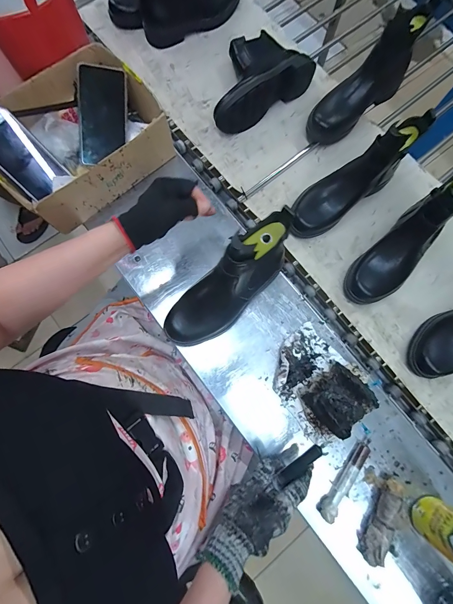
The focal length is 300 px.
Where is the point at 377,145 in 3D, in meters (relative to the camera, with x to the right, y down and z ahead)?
(0.237, -0.246, 0.470)

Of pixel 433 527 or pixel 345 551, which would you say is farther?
pixel 345 551

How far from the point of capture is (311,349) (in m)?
0.513

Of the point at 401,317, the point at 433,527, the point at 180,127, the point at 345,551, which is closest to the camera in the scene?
the point at 433,527

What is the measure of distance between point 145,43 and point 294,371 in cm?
78.1

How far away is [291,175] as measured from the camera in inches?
24.47

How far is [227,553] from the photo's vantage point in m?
0.365

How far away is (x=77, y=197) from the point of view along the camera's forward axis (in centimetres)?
49.0

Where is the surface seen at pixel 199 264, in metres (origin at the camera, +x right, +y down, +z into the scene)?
(-0.049, -0.068, 0.548)

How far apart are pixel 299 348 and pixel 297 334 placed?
0.076 ft

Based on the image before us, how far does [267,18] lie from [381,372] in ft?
2.716

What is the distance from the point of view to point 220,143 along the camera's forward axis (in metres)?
0.629

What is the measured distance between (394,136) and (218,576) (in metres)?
0.635

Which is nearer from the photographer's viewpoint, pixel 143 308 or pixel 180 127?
pixel 143 308

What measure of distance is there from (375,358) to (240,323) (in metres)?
0.256

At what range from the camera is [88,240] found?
1.175 ft

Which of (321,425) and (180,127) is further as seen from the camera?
(180,127)

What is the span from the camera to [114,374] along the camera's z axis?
38.9 centimetres

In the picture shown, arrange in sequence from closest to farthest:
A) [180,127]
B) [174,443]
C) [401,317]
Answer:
[174,443] → [401,317] → [180,127]

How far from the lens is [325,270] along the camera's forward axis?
578mm

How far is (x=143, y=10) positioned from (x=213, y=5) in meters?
0.154

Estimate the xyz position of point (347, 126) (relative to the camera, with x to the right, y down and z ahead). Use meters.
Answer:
(0.249, -0.361, 0.616)

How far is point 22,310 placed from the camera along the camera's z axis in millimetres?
360
